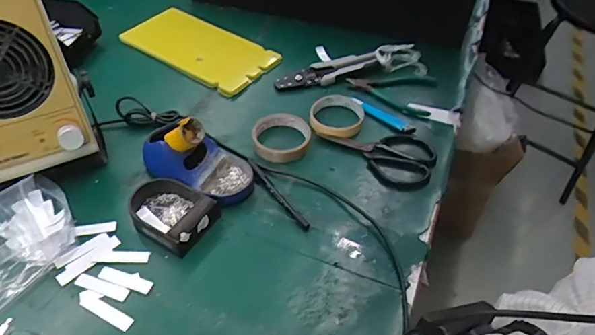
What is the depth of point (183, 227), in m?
0.566
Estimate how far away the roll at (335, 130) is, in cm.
72.7
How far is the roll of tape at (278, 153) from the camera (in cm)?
69.0
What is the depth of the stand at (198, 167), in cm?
61.5
